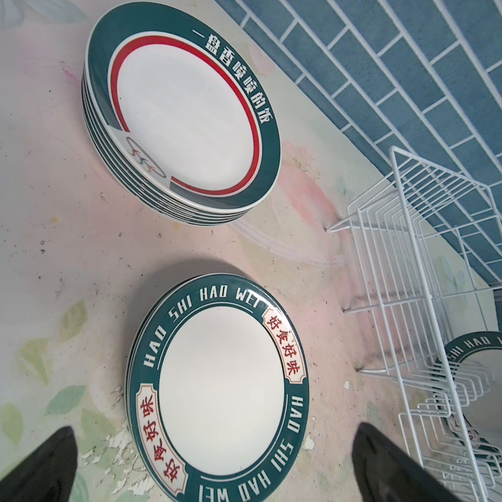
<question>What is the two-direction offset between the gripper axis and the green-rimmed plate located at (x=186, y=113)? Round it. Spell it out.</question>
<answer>left two centimetres and up ten centimetres</answer>
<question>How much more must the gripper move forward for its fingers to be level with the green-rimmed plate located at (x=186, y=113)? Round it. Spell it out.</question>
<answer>twenty-seven centimetres</answer>
